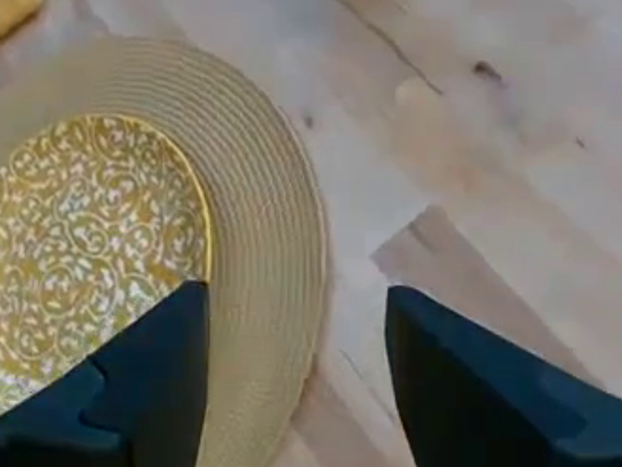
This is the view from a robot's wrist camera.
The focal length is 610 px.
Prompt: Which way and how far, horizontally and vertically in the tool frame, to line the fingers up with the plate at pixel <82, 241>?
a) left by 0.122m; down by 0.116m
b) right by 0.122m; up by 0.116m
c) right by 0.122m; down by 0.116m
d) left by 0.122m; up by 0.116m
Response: a

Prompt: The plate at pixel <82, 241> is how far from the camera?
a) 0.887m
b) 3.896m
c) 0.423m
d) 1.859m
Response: c

